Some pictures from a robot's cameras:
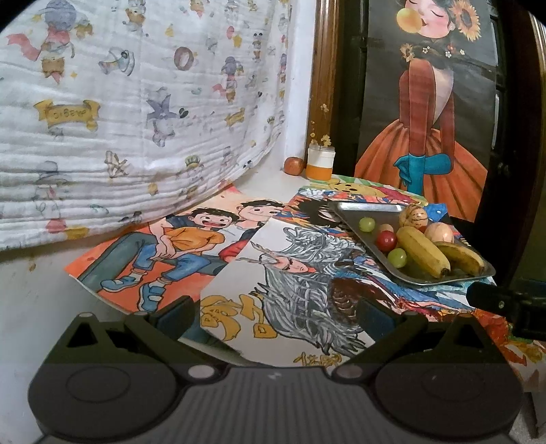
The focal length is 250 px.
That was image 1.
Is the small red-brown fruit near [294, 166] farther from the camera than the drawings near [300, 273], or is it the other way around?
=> the small red-brown fruit
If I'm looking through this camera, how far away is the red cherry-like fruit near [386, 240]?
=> 319 mm
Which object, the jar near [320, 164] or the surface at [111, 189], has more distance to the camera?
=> the jar near [320, 164]
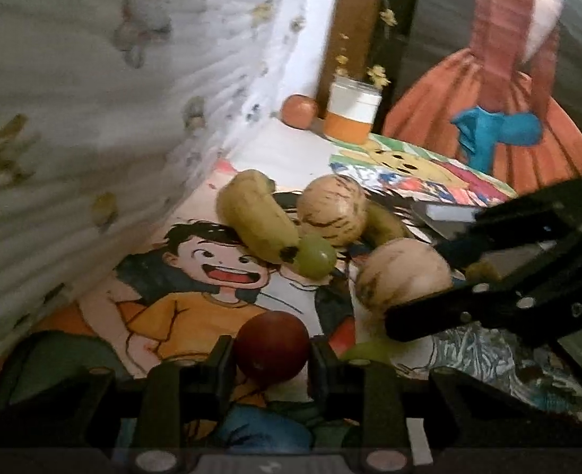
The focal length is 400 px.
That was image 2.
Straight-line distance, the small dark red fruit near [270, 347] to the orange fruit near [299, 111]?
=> 552 mm
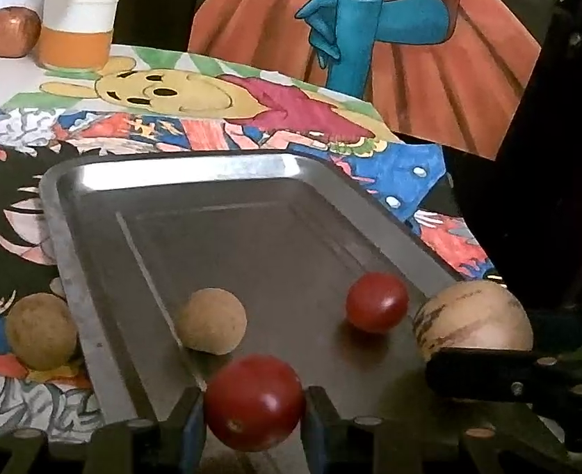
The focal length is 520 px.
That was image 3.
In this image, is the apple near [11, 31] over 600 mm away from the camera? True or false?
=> false
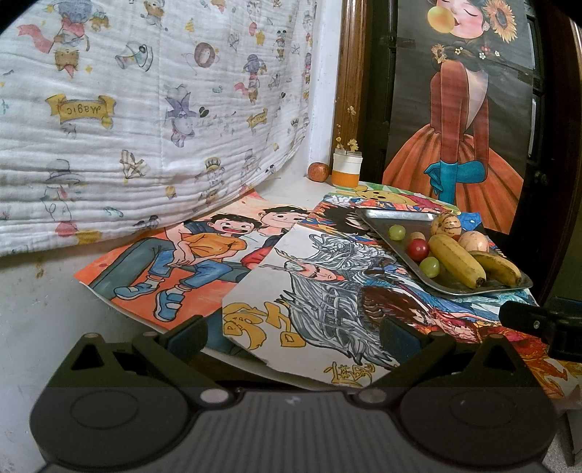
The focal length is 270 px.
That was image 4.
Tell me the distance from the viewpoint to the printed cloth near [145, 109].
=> 212 mm
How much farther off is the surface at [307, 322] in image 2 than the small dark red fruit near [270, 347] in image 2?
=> 68 mm
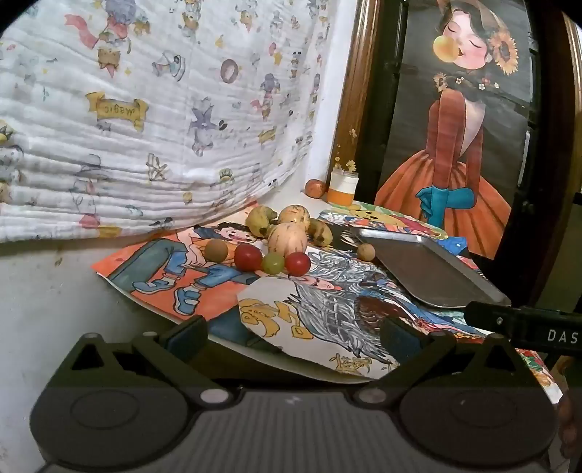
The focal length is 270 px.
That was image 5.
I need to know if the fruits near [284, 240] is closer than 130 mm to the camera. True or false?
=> false
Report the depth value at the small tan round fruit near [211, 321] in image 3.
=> 194 mm
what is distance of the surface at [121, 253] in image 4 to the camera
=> 247 mm
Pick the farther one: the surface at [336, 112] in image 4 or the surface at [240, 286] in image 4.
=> the surface at [336, 112] in image 4
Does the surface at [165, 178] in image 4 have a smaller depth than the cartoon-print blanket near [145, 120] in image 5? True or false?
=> false
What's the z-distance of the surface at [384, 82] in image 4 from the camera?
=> 824 mm
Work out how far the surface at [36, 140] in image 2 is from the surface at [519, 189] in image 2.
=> 1079 mm
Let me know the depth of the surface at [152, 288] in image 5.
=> 223 mm
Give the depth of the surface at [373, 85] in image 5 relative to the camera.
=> 889 mm
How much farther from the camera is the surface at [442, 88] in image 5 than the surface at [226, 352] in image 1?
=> 642 mm
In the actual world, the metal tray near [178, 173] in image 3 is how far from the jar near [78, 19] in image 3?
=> 260 mm
